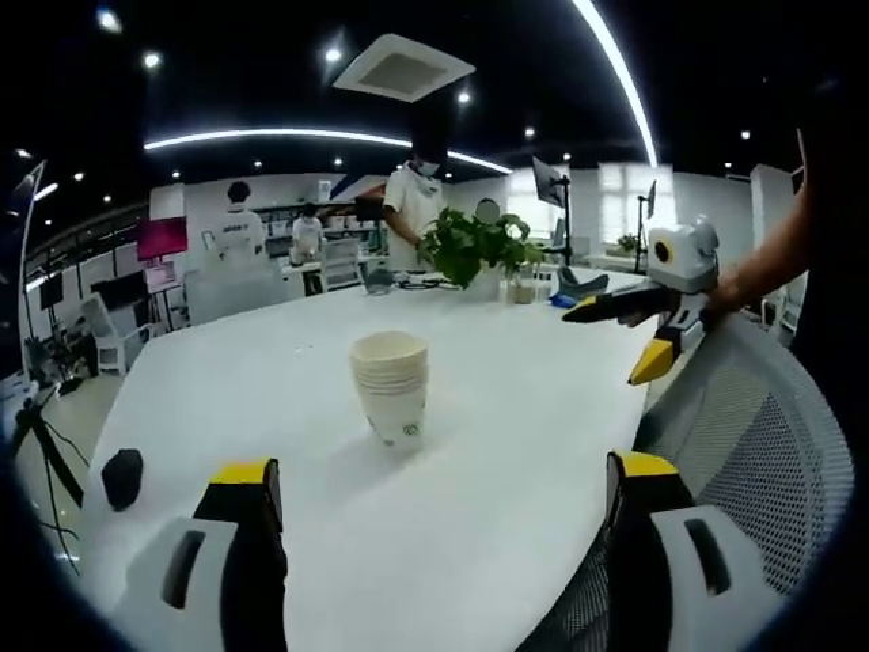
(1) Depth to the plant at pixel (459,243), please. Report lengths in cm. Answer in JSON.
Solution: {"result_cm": 82.0}
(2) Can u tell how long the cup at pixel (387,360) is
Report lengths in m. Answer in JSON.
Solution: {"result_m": 0.117}
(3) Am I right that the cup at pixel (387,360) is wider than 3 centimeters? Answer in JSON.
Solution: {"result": true}
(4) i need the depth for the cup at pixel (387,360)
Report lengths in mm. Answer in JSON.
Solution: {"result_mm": 229}
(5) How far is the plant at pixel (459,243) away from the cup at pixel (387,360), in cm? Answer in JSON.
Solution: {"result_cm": 65.6}
